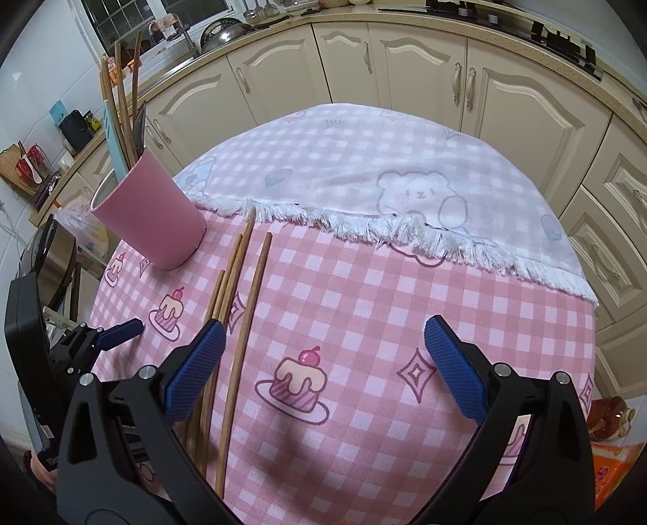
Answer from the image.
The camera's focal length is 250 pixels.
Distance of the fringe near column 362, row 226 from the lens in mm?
The depth is 195mm.
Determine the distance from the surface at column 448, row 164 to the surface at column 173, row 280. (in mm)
Roughly 299mm in a straight line.
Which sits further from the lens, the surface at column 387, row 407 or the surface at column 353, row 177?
That would be the surface at column 353, row 177.
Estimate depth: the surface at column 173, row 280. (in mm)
220mm from the camera.
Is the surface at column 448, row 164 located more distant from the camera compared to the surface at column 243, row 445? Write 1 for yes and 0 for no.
1
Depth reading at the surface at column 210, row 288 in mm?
Close to 204mm.
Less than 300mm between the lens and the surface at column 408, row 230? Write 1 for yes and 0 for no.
1
